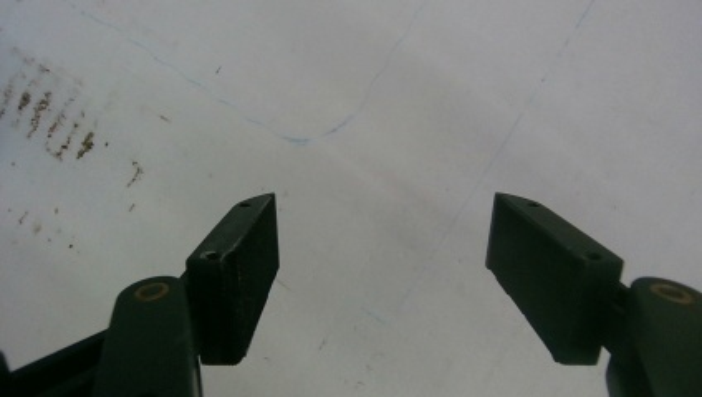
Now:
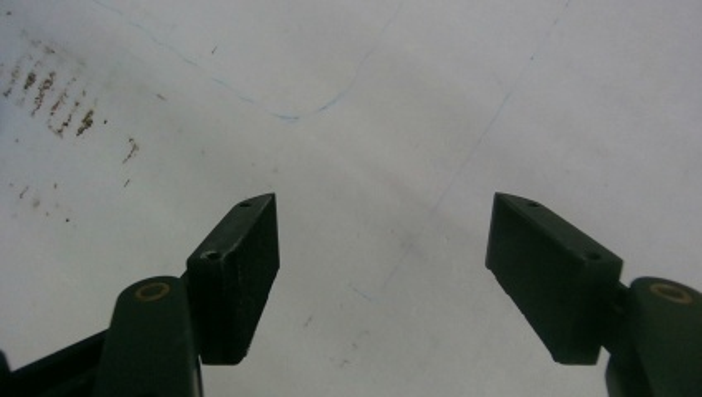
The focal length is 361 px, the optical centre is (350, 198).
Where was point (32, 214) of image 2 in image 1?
[33, 240]
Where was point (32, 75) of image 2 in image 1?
[26, 95]
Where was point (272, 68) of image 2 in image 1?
[279, 89]
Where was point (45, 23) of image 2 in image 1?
[38, 41]
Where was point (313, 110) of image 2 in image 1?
[323, 132]
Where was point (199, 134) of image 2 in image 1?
[206, 157]
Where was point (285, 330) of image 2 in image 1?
[299, 353]
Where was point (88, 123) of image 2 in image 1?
[88, 145]
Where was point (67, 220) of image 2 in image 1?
[70, 246]
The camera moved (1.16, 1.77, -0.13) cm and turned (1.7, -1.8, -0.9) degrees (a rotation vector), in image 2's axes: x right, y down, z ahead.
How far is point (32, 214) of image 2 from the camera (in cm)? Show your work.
Match in image 1: (33, 240)
Lens distortion: small
Corrected for the turn = (33, 240) rotated by (-1.7, 1.8, 0.9) degrees = (51, 245)
Shift in y = 245 - 214 = 31 px
Pixels from centre = 245 - 198 = 47 px
Depth = (focal length × move down - pixels from centre × move ahead) / shift = (361 × 1.77 - 47 × (-0.13)) / 31 = (638.97 - (-6.11)) / 31 = 645.08 / 31 = 20.8 cm
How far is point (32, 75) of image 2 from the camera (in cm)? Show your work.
Match in image 1: (26, 95)
Lens distortion: small
Corrected for the turn = (26, 95) rotated by (-1.7, 1.8, 0.9) degrees = (50, 104)
Shift in y = 104 - 75 = 29 px
Pixels from centre = 104 - 198 = -94 px
Depth = (focal length × move down - pixels from centre × move ahead) / shift = (361 × 1.77 - (-94) × (-0.13)) / 29 = (638.97 - 12.22) / 29 = 626.75 / 29 = 21.6 cm
